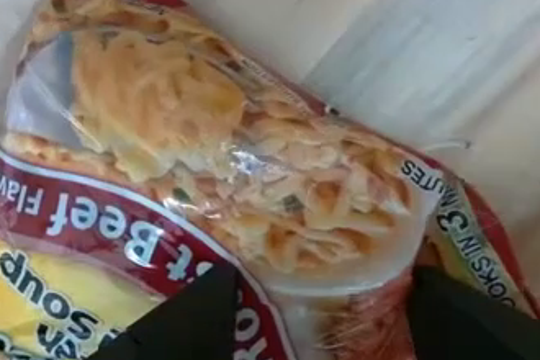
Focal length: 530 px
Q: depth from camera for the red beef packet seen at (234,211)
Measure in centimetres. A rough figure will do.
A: 9
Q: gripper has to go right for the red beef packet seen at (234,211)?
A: Nope.
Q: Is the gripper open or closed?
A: The gripper is open, with a gap between its two black fingers.
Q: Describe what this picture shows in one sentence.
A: A shiny, roast beef flavor noodle soup packet lies upside down on a pale surface, with two black gripper fingers at the bottom edge.
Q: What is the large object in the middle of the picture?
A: A packet of instant noodle soup
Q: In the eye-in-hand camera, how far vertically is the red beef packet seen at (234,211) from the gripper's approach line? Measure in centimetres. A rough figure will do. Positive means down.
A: -2
